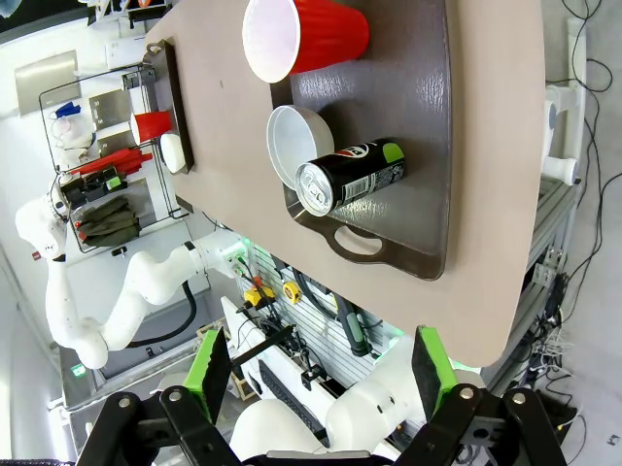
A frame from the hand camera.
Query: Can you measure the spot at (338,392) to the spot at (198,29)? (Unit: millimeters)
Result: 1085 millimetres.
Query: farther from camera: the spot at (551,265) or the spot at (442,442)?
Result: The spot at (551,265).
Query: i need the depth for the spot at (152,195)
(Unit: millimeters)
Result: 4130 millimetres.
